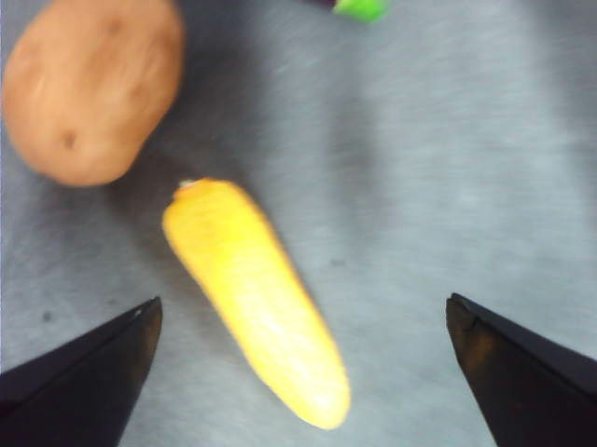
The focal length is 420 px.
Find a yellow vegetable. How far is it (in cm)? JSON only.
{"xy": [222, 237], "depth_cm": 19.1}
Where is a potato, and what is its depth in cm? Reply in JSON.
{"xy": [94, 70], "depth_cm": 17.1}
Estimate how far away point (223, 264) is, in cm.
19.1
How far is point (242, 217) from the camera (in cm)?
19.7
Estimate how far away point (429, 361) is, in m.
0.26
